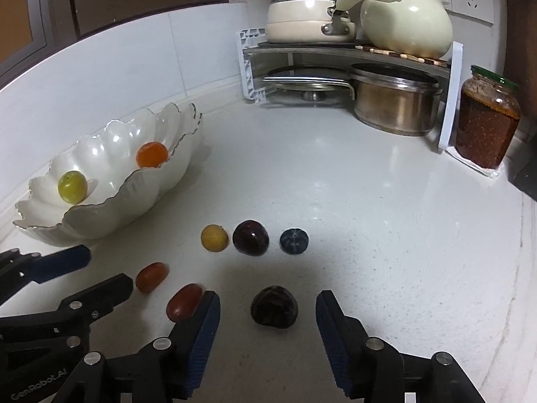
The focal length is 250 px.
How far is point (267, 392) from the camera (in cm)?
12.2
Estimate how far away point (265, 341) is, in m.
0.146
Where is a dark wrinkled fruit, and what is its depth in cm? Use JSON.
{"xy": [273, 307], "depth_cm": 14.2}
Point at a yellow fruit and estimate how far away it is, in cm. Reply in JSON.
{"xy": [215, 238], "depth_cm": 19.5}
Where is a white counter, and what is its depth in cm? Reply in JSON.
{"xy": [385, 178], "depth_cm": 25.5}
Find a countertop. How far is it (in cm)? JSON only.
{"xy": [385, 202], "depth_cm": 22.7}
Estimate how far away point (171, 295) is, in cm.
17.6
